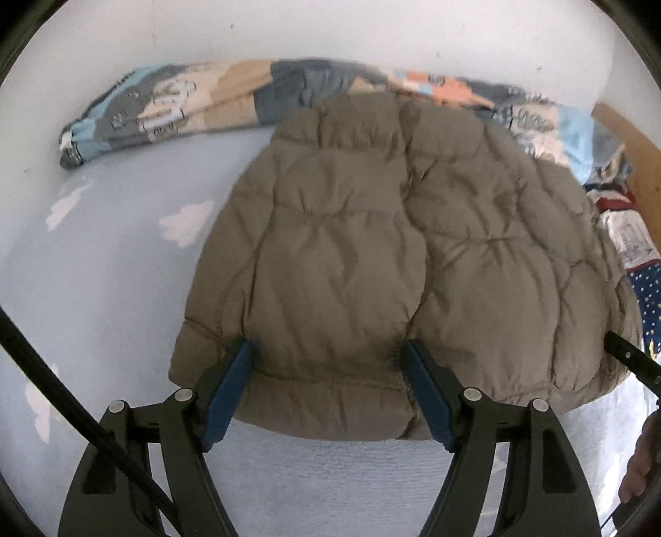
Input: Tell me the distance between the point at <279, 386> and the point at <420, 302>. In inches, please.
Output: approximately 3.2 in
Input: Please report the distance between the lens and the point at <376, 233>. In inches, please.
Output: approximately 5.6 in
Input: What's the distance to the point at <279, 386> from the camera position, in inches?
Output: approximately 4.4 in
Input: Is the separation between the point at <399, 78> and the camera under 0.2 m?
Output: nope
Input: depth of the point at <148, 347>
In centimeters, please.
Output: approximately 17.3 cm
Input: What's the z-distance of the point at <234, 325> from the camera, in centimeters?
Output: approximately 11.8 cm
